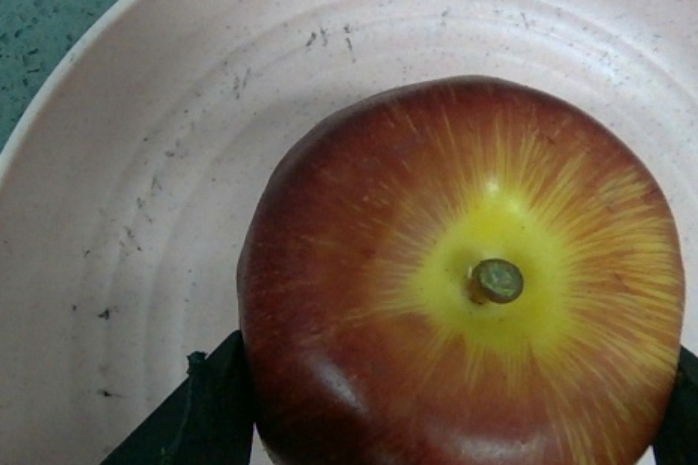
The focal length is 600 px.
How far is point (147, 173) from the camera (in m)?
0.135
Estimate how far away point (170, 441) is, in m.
0.072
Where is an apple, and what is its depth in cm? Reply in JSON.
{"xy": [463, 275], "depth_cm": 8.3}
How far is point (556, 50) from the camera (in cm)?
16.2
